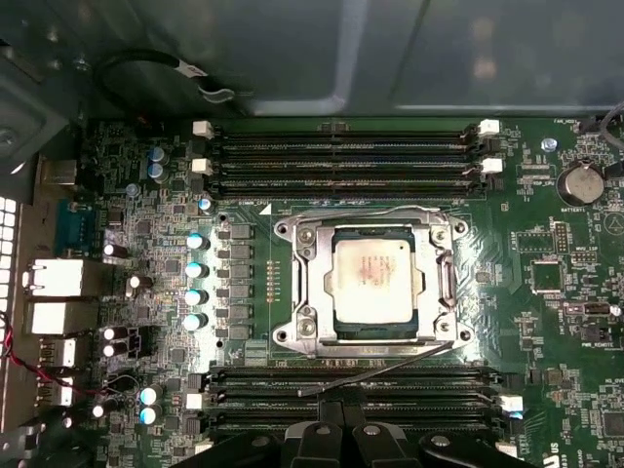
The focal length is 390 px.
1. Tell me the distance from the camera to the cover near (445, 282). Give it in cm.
~19.6 centimeters.
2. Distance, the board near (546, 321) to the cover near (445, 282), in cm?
~5.8 centimeters.
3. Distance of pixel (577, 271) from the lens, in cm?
~20.2 centimeters.
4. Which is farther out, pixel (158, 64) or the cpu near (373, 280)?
The cpu near (373, 280).
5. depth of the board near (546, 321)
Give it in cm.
~19.9 centimeters.
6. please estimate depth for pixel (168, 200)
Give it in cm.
~20.9 centimeters.
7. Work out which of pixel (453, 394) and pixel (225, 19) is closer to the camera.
Pixel (225, 19).
